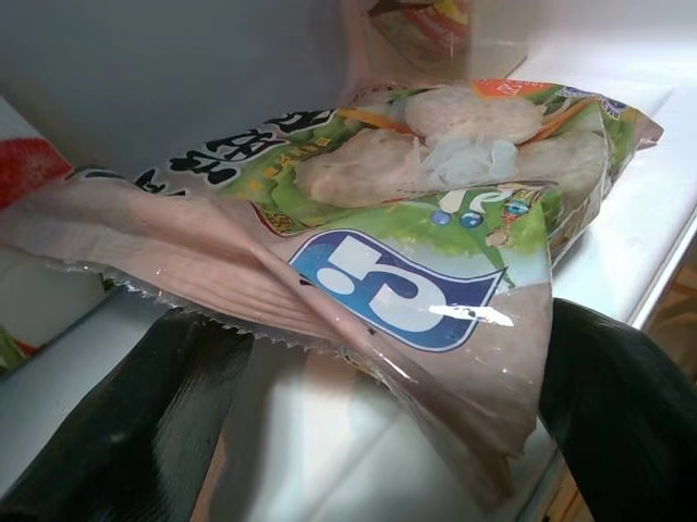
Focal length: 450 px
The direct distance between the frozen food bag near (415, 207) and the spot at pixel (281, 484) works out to 6.8 centimeters.
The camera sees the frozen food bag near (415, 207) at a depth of 9.4 centimeters.
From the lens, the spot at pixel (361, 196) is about 12.8 centimeters away.
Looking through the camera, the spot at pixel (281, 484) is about 9.9 centimeters away.
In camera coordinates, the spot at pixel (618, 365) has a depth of 6.6 centimeters.
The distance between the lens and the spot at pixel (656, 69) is 19.9 centimeters.
